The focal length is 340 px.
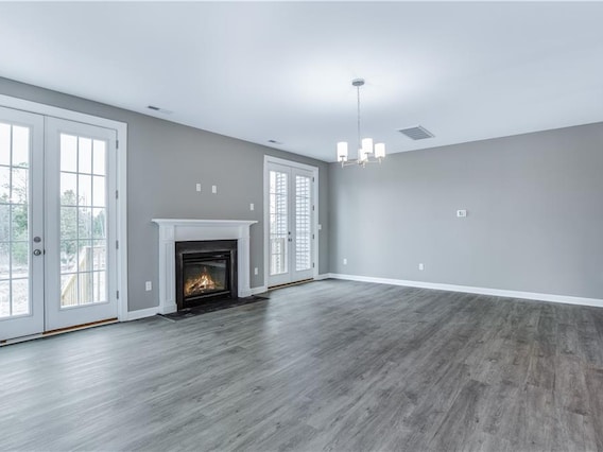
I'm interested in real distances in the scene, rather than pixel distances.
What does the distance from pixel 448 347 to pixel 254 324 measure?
2199 mm

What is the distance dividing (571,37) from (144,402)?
4.34 meters

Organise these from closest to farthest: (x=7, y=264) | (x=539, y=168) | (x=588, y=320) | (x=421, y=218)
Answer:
1. (x=7, y=264)
2. (x=588, y=320)
3. (x=539, y=168)
4. (x=421, y=218)

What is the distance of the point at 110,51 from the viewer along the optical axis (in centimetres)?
291

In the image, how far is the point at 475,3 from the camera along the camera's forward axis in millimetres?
2378

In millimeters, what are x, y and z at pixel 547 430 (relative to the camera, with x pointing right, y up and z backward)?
(1470, -1225, -2080)

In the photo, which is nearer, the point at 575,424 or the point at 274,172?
the point at 575,424

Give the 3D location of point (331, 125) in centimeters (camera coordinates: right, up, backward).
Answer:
(46, 154, -519)

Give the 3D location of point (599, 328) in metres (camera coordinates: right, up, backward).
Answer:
(3.52, -1.21, -4.14)

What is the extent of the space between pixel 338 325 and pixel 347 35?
3140 mm

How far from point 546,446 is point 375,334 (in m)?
1.99

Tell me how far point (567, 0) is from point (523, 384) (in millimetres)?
2787

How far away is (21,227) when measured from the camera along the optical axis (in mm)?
3488

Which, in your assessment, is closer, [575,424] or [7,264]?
[575,424]

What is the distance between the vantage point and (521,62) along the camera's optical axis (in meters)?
3.26

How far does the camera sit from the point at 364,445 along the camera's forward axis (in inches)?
75.0

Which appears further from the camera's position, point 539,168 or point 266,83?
point 539,168

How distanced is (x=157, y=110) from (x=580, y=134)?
6242 millimetres

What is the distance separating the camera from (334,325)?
421 cm

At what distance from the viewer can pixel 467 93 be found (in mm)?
3992

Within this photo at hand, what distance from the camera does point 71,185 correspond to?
3.87 m

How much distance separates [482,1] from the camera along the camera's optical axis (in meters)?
2.36

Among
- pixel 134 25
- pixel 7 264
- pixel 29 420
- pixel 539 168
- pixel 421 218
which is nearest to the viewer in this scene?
pixel 29 420
